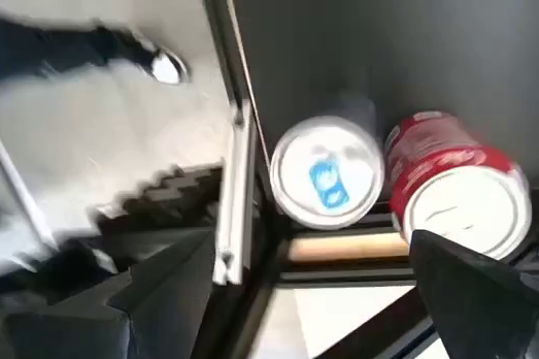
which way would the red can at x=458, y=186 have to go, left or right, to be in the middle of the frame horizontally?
Left.
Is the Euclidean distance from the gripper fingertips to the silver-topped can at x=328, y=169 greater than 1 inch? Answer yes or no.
Yes.
